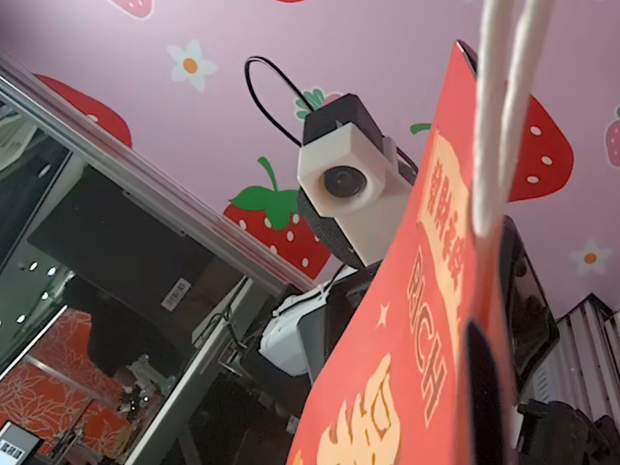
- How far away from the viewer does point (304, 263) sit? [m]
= 0.923
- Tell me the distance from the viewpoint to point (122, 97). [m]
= 0.862
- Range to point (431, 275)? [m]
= 0.130
